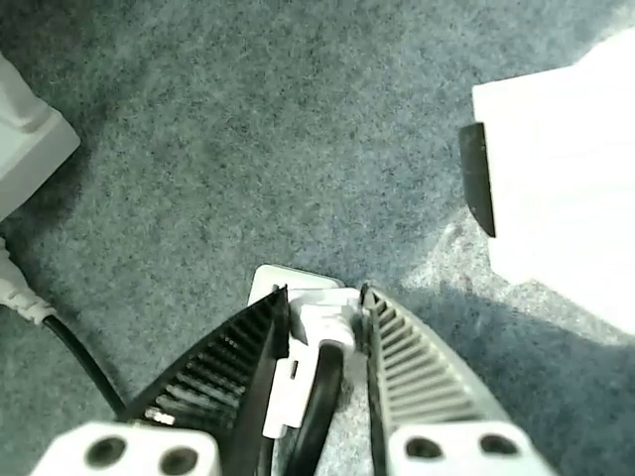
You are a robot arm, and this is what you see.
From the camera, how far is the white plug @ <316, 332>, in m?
It's 0.122 m away.

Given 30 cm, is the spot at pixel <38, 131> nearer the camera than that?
yes

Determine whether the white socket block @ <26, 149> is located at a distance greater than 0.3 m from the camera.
no

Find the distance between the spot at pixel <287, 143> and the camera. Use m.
About 0.170 m.

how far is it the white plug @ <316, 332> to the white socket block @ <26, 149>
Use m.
About 0.129 m.

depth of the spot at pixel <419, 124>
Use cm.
Looks like 16.0 cm.

